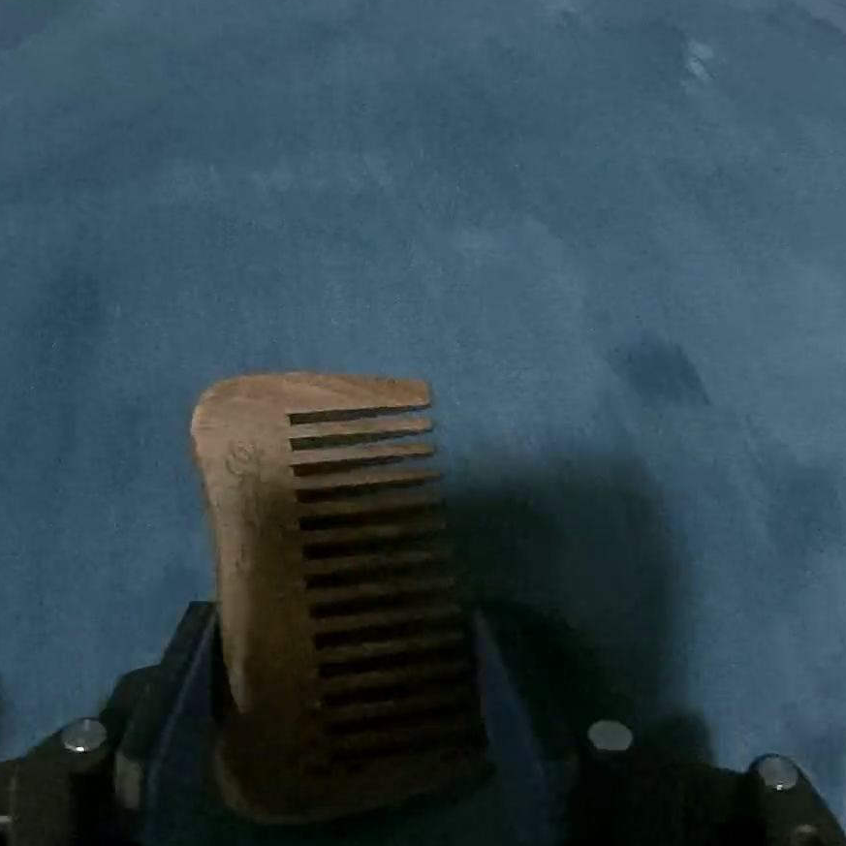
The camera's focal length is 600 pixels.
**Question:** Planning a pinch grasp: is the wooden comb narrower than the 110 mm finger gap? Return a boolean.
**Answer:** true

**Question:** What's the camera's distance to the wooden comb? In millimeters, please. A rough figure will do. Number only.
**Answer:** 110

